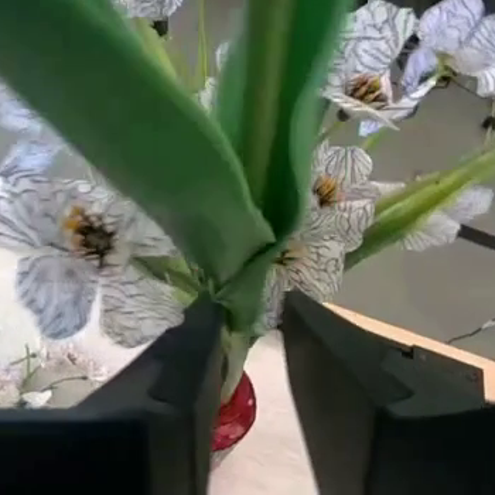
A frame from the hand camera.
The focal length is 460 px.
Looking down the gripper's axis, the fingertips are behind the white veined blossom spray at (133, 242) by 1.0 cm.
